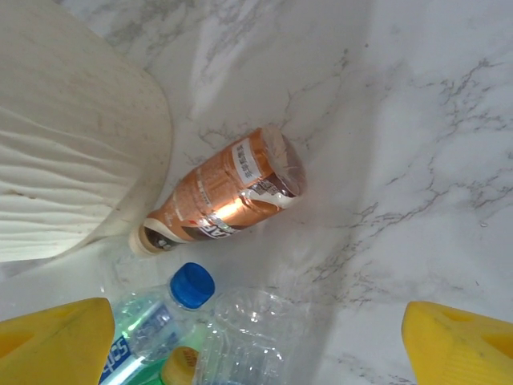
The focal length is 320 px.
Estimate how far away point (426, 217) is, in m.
0.203
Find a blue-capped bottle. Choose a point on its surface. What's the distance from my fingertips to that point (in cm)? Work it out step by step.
Where the fingertips would meet: at (258, 316), depth ≈ 9.3 cm
Blue-capped bottle: at (157, 320), depth ≈ 24.4 cm
Ahead = object depth - fingertip depth = 24.4 - 9.3 = 15.1 cm
Right of the fingertips ≈ -7.8 cm
Down from the fingertips ≈ 6.1 cm
Total distance = sqrt(ahead^2 + right^2 + down^2) = sqrt(15.1^2 + (-7.8)^2 + 6.1^2) = 18.1 cm
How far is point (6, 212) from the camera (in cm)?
20.2
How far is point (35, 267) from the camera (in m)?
0.300
